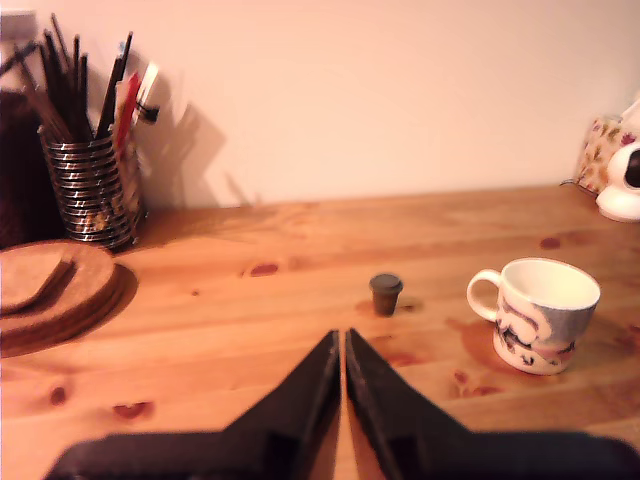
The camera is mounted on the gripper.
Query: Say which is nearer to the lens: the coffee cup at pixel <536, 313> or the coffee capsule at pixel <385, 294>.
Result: the coffee cup
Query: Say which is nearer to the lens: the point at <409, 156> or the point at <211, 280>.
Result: the point at <211, 280>
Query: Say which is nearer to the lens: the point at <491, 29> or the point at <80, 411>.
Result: the point at <80, 411>
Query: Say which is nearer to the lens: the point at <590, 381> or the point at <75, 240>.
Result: the point at <590, 381>
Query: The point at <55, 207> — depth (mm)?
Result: 629 mm
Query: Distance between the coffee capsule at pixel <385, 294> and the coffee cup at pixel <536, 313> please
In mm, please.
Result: 145 mm
